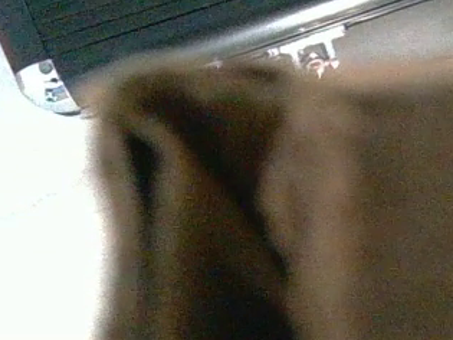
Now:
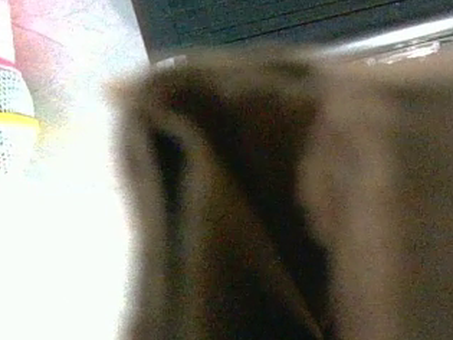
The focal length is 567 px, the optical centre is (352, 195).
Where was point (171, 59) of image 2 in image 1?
[35, 66]
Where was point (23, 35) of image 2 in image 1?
out of view
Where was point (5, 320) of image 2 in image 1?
out of view
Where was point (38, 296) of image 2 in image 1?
out of view
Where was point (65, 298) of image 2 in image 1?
out of view
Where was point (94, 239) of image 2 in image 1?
out of view
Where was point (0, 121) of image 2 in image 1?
out of view
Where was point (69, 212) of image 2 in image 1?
out of view
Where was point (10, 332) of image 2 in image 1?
out of view
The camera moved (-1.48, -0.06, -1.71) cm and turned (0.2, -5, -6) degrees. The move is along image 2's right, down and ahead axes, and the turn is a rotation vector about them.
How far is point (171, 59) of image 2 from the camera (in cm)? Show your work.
Match in image 1: (35, 66)
Lens distortion: small
Corrected for the turn = (35, 66) rotated by (-0.2, 5, 6) degrees = (111, 45)
Parallax in x = 111 − 171 = -60 px
Pixels from centre = 111 − 352 = -241 px
Depth = (focal length × move right − pixels from centre × move ahead) ÷ parallax = (567 × (-1.48) − (-241) × (-1.71)) ÷ (-60) = (-839.16 − 412.11) ÷ (-60) = -1251.27 ÷ (-60) = 20.9 cm
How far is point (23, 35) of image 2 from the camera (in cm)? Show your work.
Match in image 1: out of view, so can't triangulate
Depth by eye ≈ 25.4 cm
